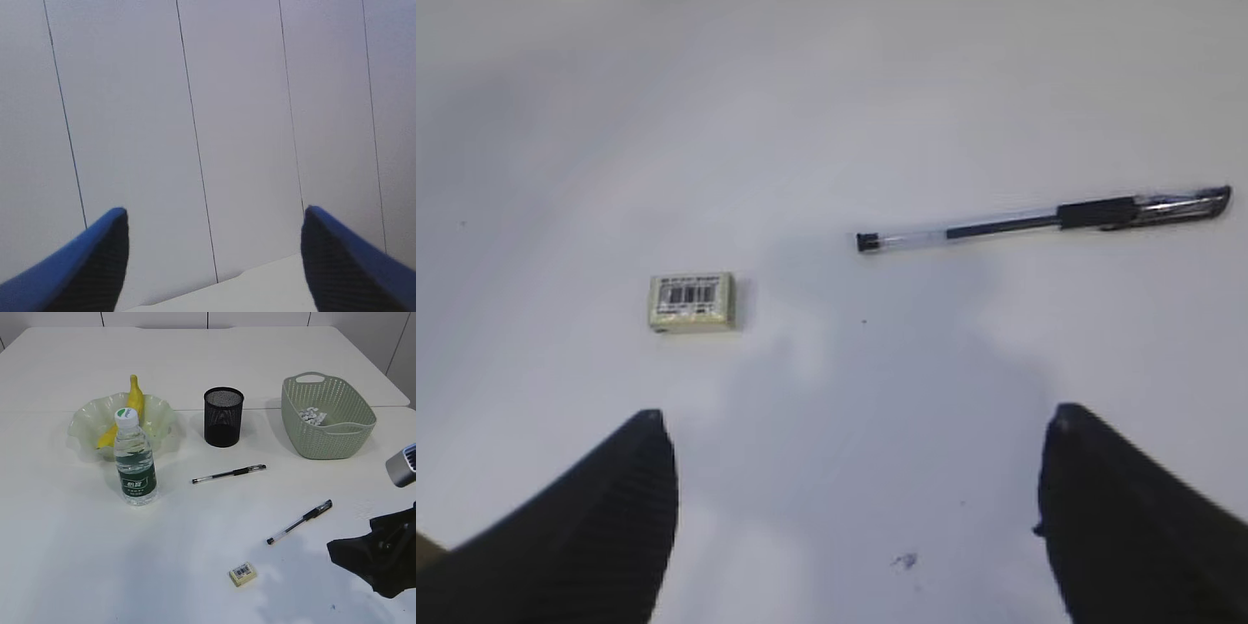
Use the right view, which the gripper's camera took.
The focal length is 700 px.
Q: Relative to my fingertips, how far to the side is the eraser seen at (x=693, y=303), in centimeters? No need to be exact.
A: Roughly 6 centimeters left for the eraser seen at (x=693, y=303).
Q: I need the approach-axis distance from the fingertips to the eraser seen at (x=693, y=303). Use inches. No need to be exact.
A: About 6 inches, forward only.
